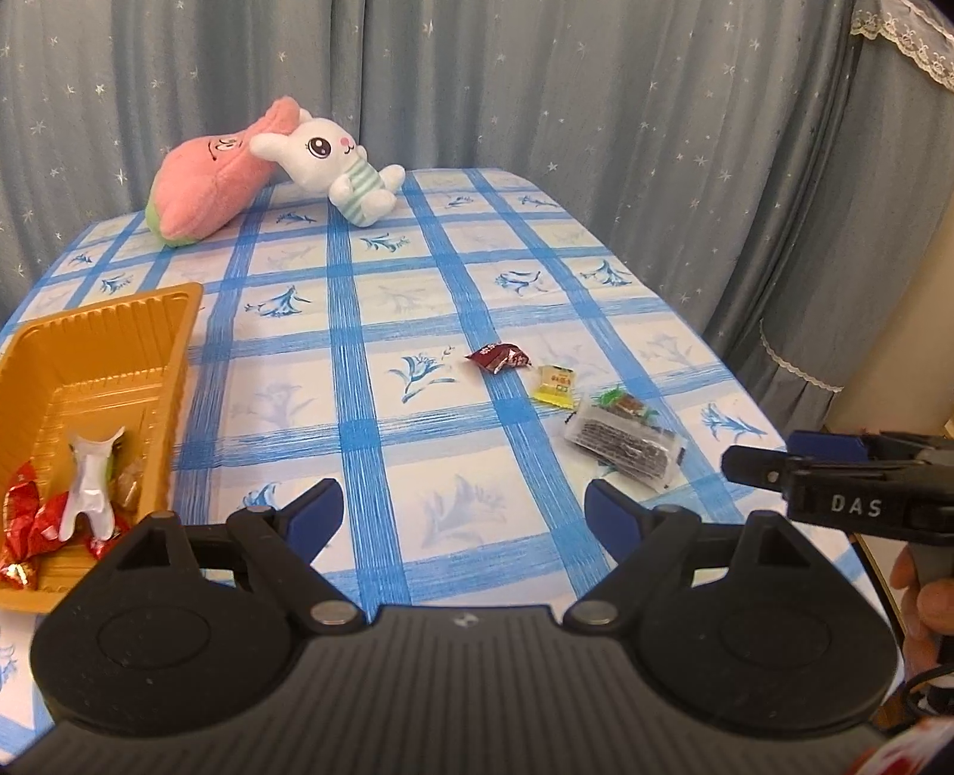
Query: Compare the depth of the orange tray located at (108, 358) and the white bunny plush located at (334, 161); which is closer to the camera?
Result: The orange tray.
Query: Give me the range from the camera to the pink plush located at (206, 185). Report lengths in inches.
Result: 16.8 inches.
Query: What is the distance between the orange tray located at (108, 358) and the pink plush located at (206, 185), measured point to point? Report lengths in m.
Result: 0.244 meters.
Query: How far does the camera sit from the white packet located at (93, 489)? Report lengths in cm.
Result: 20.1 centimeters.
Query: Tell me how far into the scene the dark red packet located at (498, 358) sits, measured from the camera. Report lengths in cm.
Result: 35.2 centimeters.
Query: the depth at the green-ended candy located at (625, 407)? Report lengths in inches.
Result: 12.6 inches.
